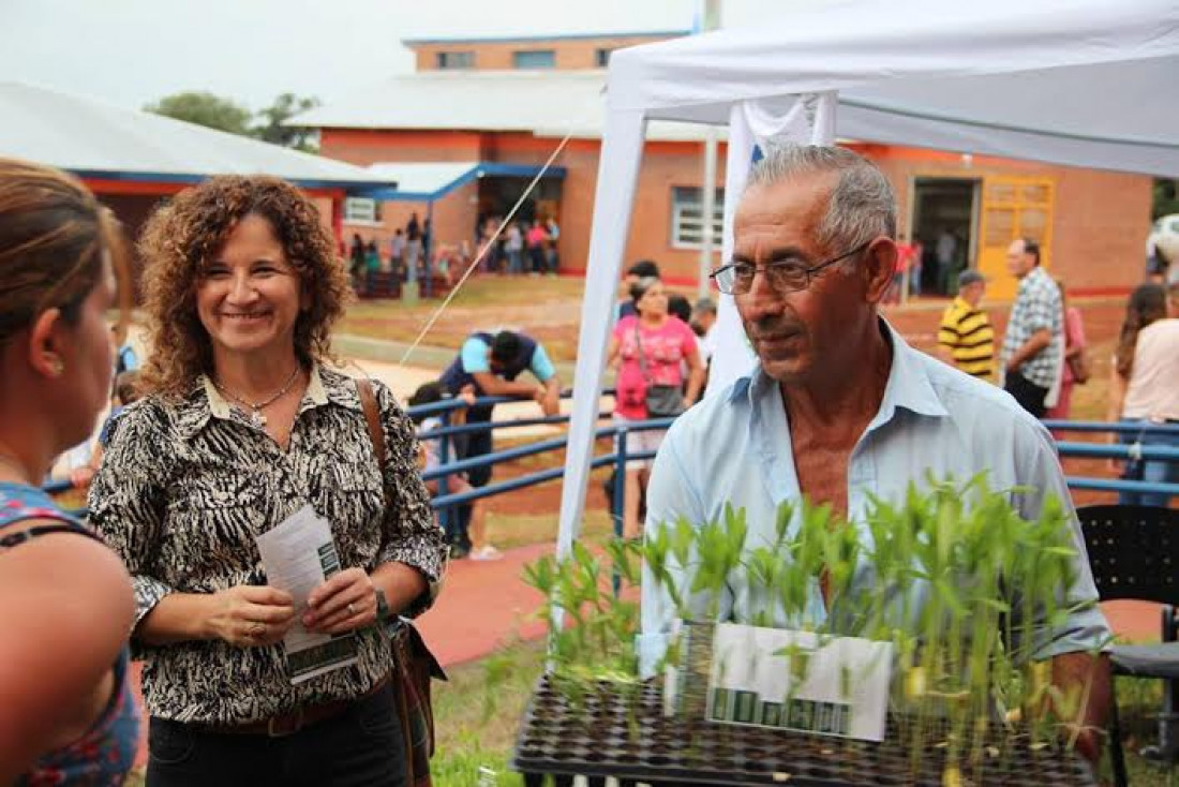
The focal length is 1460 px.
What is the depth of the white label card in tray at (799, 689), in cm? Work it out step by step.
Edge pixels: (709, 669), (890, 692)
Real size ≈ 21.2 cm
Size in pixels = √((890 - 709)² + (692 - 669)²) = 182 px
Distance = focal length · real size / size in pixels = 1460 · 21.2 / 182 = 170.1 cm
